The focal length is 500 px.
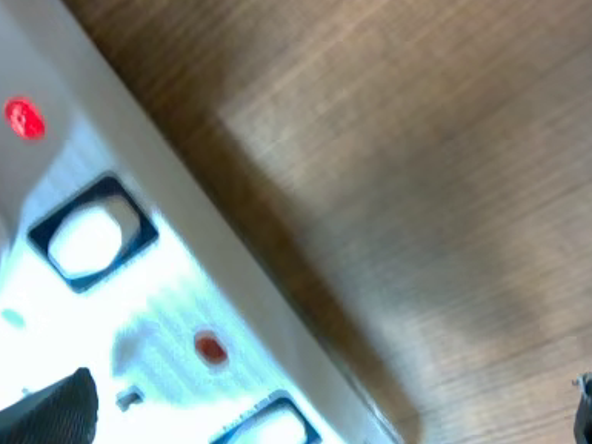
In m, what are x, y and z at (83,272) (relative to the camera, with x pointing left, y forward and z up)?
(0.040, 0.098, -0.010)

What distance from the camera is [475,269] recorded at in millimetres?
100

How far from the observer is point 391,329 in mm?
111

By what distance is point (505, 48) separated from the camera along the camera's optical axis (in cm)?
8.4

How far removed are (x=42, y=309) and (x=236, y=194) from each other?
44 millimetres

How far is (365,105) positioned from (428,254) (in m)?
0.033

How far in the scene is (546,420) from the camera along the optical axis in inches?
4.25

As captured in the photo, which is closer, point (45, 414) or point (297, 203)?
point (45, 414)

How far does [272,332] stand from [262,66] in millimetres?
53

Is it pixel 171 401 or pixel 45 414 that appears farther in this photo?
pixel 171 401

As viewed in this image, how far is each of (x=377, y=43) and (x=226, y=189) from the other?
0.044 m

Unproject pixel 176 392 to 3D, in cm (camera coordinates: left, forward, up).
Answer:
(2.4, 10.4, -3.5)

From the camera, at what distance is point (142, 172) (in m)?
0.096

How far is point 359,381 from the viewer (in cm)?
11.8

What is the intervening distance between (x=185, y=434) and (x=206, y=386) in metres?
0.013

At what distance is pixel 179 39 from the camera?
10.0cm

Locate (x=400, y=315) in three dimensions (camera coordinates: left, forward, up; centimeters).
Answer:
(-2.3, 10.9, -2.1)

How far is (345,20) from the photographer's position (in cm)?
9.0

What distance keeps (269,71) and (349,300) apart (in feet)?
0.169

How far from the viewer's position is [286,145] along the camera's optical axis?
0.102 meters
